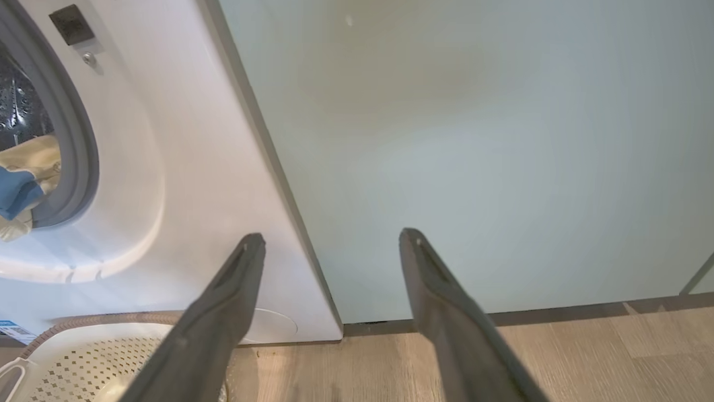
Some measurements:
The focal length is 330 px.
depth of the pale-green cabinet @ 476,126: 25cm
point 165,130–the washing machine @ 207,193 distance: 7cm
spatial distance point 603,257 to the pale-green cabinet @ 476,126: 23cm
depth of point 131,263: 36cm
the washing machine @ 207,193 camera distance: 29cm
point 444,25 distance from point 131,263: 39cm
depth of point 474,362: 7cm
